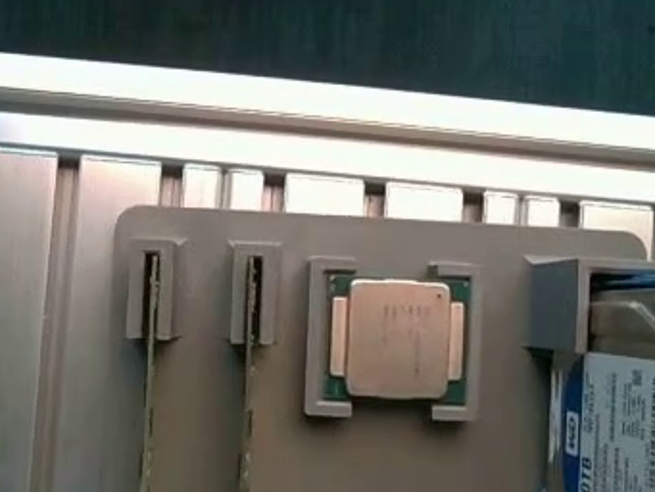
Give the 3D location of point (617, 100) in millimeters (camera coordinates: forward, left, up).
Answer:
(1262, -462, 230)

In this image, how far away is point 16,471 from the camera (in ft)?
0.90

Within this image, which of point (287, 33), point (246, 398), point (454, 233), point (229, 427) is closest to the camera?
point (246, 398)

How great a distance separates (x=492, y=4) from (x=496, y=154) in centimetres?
100.9

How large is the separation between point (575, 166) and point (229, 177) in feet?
0.47

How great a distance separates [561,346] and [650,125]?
0.364ft

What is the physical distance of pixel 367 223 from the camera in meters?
0.30

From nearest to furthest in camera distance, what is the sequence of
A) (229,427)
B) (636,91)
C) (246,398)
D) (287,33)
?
1. (246,398)
2. (229,427)
3. (287,33)
4. (636,91)

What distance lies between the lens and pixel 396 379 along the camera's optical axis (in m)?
0.28

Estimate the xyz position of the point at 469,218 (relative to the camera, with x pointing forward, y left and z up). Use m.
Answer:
(0.314, -0.057, 0.011)

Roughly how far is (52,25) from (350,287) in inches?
39.84

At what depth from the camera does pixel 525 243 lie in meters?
0.31

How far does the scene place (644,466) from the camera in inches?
9.00

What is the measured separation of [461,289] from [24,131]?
178 millimetres

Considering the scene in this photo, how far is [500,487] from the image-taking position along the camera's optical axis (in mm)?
295

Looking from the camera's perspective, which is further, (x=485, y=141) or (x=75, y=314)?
(x=485, y=141)

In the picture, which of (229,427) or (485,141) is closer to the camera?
(229,427)

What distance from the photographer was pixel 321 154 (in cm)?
30.5

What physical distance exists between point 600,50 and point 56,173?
1.15 metres

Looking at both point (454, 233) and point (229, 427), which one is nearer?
point (229, 427)

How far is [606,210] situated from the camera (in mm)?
318

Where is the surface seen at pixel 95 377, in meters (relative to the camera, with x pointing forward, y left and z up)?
(0.281, 0.089, -0.050)

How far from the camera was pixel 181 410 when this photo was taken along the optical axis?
0.28 meters
